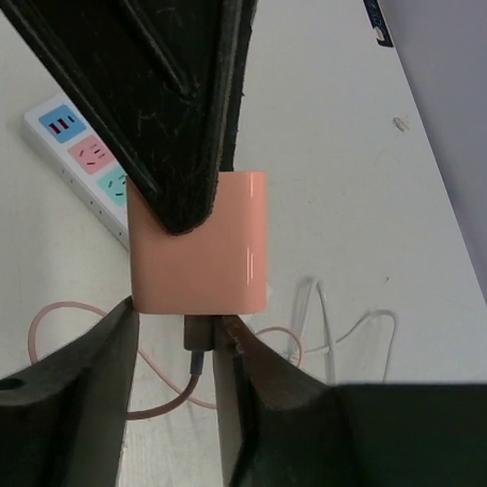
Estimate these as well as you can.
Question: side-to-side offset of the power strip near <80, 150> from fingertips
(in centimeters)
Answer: Left 10.6cm

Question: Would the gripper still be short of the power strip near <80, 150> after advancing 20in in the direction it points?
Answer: No

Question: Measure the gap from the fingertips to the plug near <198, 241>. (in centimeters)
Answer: 3.8cm

